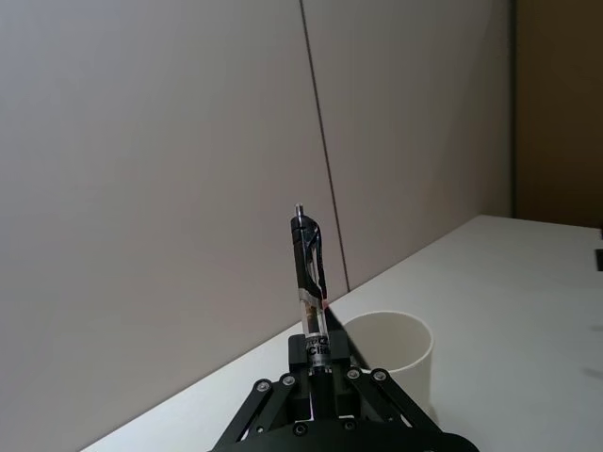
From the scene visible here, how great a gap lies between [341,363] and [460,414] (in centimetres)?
27.6

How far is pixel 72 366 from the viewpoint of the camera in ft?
1.294

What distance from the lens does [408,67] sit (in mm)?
637

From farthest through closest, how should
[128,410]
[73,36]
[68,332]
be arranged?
1. [128,410]
2. [68,332]
3. [73,36]

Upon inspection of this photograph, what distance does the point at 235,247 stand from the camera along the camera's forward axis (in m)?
0.497

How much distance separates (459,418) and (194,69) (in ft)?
1.536

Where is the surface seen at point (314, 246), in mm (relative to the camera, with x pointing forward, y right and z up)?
(191, 5, -13)

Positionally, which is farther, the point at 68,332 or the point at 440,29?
the point at 440,29

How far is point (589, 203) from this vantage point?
778 millimetres

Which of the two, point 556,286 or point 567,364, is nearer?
point 567,364

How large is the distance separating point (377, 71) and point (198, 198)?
357mm

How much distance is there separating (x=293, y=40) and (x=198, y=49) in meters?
0.140

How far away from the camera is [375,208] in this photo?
64.9 cm

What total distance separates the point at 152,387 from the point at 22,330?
0.159 meters

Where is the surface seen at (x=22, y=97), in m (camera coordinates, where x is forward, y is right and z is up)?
(0.339, -0.260, 0.113)

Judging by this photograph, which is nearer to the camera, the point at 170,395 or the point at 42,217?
the point at 42,217

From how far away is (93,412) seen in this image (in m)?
0.413

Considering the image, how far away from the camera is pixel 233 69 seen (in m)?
0.460

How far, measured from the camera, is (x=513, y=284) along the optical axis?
56.9cm

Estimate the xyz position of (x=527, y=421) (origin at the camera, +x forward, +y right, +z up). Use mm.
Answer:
(341, 208, -187)

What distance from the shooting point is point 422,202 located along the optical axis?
72.5 cm

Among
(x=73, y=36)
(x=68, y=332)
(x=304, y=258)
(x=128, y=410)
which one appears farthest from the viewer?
(x=128, y=410)

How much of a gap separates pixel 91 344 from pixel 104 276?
0.076m
